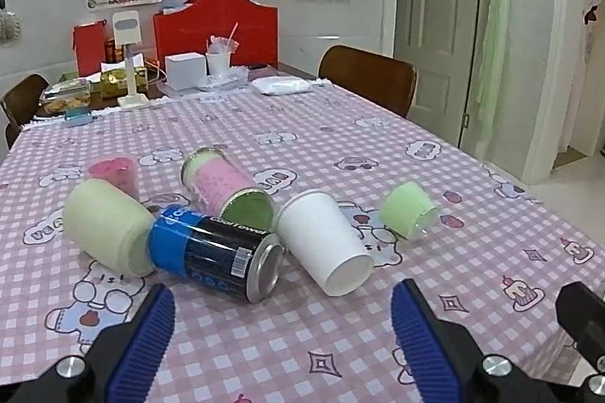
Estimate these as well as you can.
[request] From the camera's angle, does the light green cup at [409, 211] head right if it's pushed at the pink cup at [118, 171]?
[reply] No
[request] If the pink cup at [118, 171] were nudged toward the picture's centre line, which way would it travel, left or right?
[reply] Right
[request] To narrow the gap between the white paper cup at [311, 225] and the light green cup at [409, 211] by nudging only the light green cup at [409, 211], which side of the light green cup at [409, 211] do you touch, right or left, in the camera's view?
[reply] Right
